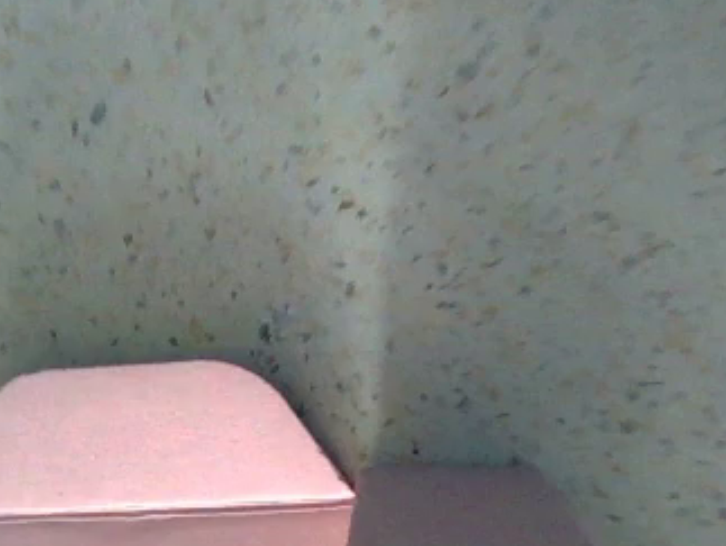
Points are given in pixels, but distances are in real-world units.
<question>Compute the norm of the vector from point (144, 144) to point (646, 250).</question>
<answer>11.6 cm</answer>
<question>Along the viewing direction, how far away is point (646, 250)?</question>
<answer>19.1 cm</answer>
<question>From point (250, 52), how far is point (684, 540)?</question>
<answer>14.7 cm</answer>
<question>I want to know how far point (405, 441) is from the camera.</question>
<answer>20.1 cm</answer>
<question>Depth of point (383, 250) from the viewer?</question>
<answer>20.0 cm</answer>
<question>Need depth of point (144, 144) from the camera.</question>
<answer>20.8 cm</answer>
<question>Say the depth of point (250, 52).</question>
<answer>20.3 cm</answer>
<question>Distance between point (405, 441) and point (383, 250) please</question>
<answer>4.4 cm</answer>
